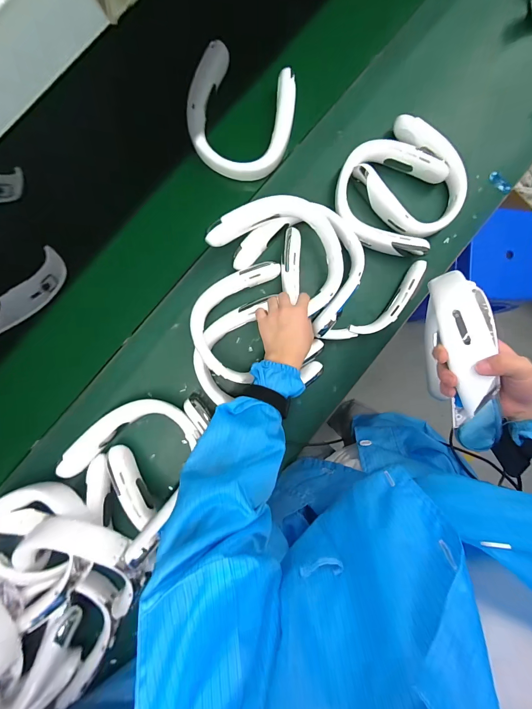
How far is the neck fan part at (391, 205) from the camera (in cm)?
59.2
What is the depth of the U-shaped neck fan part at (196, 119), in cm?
55.1
